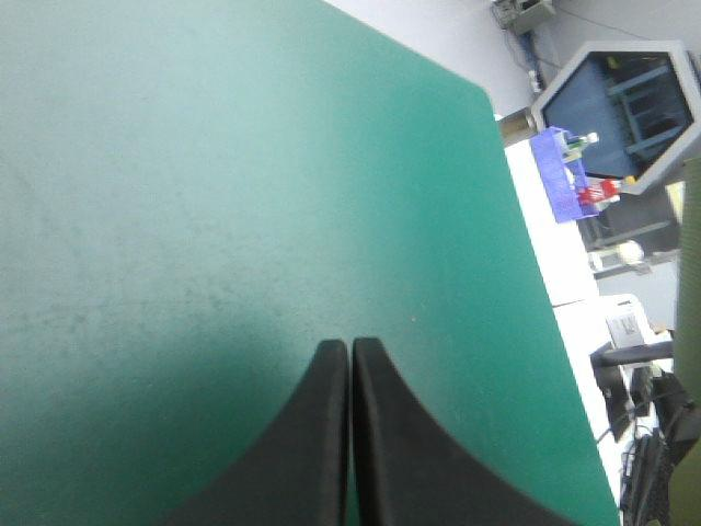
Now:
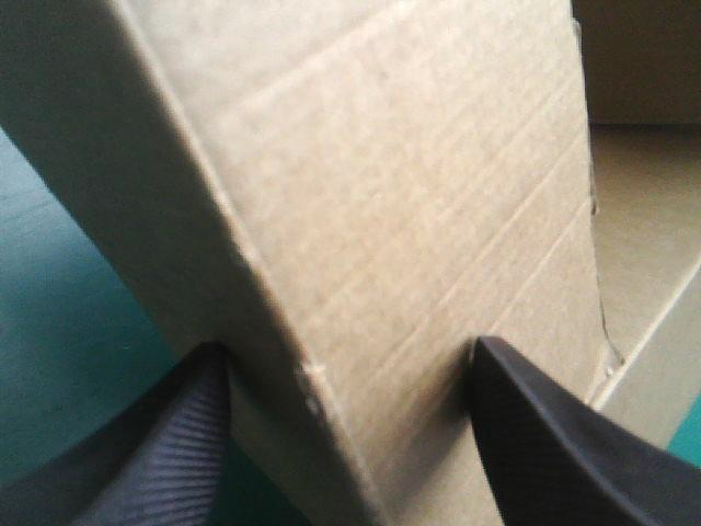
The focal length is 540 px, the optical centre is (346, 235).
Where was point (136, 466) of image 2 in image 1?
on the gripper
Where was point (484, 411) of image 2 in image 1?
on the gripper
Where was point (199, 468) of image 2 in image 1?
on the gripper
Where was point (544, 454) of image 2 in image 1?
on the gripper
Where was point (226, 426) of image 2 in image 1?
on the gripper
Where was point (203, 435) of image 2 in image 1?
on the gripper
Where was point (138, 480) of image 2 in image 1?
on the gripper
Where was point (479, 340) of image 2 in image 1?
on the gripper
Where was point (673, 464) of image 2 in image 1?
on the gripper
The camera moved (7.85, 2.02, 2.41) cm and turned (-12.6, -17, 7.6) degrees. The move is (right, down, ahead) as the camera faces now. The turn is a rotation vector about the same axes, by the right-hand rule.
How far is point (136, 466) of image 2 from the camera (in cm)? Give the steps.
Same point in image 1: it moves with the camera, so can't triangulate
Depth by eye: about 7.2 cm
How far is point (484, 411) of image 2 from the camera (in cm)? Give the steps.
Same point in image 1: it moves with the camera, so can't triangulate
Depth by eye: about 10.8 cm
